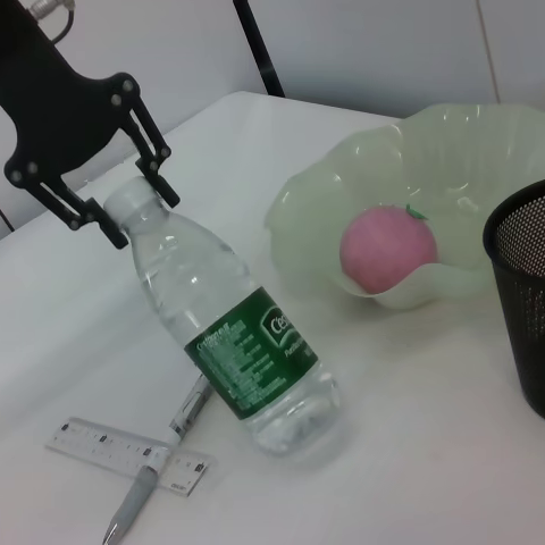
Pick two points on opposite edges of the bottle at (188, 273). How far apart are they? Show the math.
True size ≈ 17.5 cm
Edges: (120, 187), (314, 434)
Size in the image = sqrt((314 - 120)^2 + (434 - 187)^2) = 314 px
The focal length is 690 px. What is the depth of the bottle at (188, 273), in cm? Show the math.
Distance = focal length * true size / size in the image = 690 * 17.5 / 314 = 38.5 cm
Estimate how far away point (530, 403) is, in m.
0.363
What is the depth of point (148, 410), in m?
0.491
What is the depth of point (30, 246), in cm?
80.7
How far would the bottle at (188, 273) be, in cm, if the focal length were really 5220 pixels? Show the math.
Distance = focal length * true size / size in the image = 5220 * 17.5 / 314 = 290.9 cm
